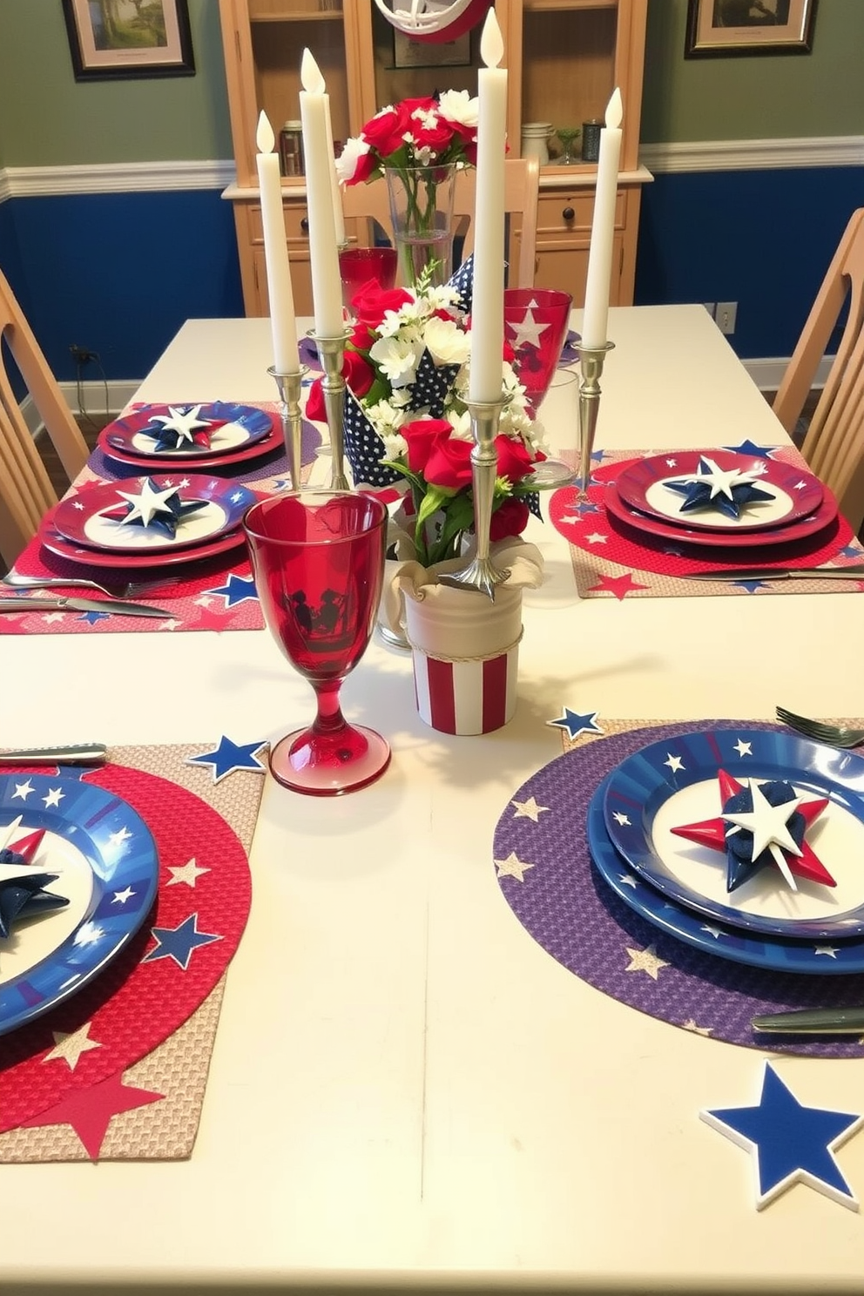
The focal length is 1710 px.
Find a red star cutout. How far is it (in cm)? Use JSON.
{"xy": [718, 833], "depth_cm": 113.0}
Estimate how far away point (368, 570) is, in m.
1.195
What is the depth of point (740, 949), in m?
1.058
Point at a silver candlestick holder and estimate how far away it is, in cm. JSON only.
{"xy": [482, 501], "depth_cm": 118.6}
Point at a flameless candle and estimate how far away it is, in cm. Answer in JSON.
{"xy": [489, 219], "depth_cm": 110.5}
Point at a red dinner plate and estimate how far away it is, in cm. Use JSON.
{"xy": [752, 517], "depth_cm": 158.1}
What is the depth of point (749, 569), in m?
1.522
